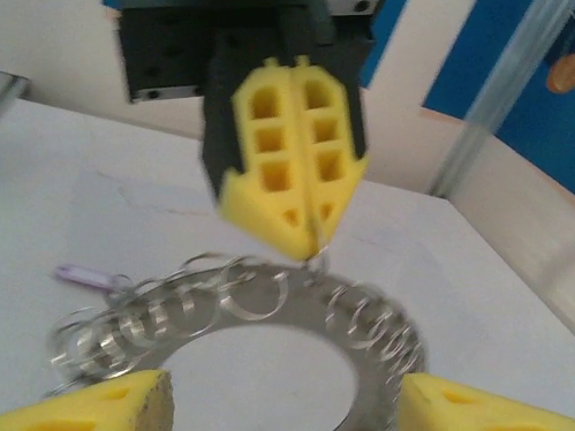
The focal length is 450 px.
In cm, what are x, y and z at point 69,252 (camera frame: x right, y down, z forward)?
(-18.4, 3.2, 37.7)

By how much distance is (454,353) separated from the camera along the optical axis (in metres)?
0.450

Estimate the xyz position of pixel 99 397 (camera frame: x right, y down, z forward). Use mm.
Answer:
(-32, 31, 76)

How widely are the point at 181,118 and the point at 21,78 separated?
221mm

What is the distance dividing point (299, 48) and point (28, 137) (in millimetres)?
459

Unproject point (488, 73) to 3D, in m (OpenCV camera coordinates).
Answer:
(0.342, -0.242, 0.782)

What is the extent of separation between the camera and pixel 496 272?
0.645 metres

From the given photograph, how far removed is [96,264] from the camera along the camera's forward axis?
37.8cm

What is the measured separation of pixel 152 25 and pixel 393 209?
1.945 feet

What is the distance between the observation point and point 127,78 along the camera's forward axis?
0.167 metres

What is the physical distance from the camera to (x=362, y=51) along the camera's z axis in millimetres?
194

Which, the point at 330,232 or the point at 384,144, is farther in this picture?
the point at 384,144

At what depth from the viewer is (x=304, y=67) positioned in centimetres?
15.6

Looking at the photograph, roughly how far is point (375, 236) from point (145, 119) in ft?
1.256

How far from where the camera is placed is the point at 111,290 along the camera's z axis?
0.353m

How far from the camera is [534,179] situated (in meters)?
0.716

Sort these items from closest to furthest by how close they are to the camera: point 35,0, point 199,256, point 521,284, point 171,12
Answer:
1. point 171,12
2. point 199,256
3. point 35,0
4. point 521,284

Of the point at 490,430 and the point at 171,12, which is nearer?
the point at 490,430

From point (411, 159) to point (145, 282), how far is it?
0.613 metres

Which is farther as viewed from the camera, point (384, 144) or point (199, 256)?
point (384, 144)

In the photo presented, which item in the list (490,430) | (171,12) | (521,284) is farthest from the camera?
(521,284)

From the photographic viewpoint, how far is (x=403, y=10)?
691 mm

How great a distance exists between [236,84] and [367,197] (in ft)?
1.877
